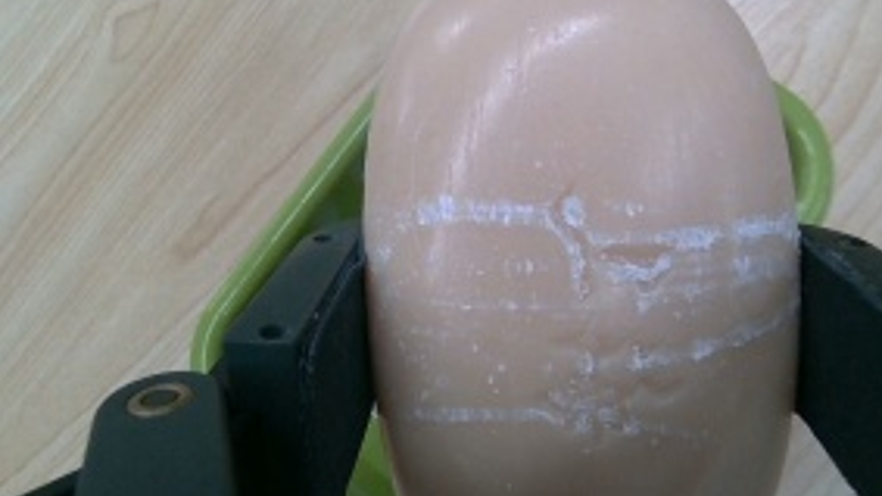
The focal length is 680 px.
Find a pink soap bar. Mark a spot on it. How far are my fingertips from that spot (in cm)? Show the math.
Where the fingertips would meet: pixel (571, 271), depth ≈ 11.2 cm
Pink soap bar: pixel (578, 272), depth ≈ 6.9 cm
Ahead = object depth - fingertip depth = 6.9 - 11.2 = -4.3 cm
Right of the fingertips ≈ -0.3 cm
Down from the fingertips ≈ -0.1 cm
Straight-line distance = √(ahead² + right² + down²) = √((-4.3)² + (-0.3)² + (-0.1)²) = 4.3 cm
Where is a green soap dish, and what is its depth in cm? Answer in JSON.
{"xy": [294, 219], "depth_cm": 14.8}
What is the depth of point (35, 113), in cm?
20.1
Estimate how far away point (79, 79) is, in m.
0.20
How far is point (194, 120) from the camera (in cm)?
19.4
